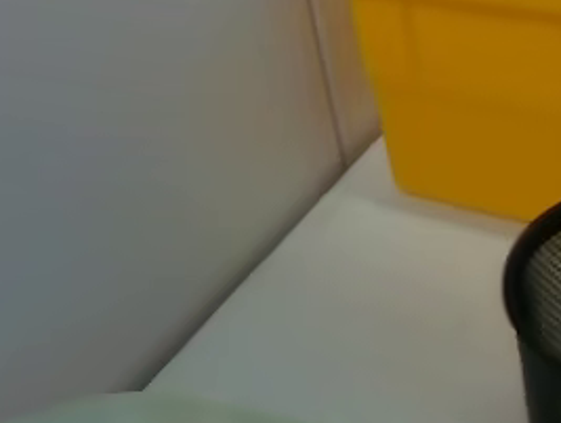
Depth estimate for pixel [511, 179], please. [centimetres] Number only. 50
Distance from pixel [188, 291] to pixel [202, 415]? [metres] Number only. 0.12
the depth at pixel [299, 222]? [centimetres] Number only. 55
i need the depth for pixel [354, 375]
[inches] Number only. 18
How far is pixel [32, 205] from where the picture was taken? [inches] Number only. 17
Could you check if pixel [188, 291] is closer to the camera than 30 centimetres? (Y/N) N
